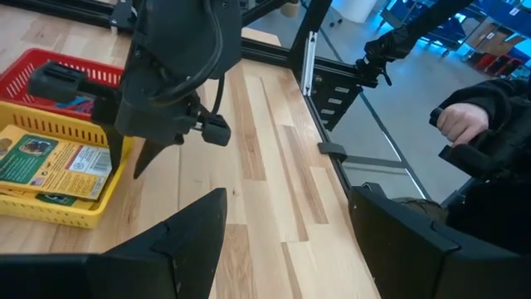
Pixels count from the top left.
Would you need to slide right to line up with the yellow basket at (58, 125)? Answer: No.
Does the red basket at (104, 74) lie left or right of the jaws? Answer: Left.
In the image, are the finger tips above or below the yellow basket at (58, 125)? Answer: Below.
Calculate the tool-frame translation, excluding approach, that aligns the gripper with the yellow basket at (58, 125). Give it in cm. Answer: 26.3 cm left, 2.4 cm down.
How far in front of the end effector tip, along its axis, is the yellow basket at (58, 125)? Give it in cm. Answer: 21.5 cm.
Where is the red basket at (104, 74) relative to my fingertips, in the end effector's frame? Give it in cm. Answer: 25.3 cm left, 2.9 cm up, 31.3 cm forward.
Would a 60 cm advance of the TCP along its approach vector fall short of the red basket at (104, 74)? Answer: No.
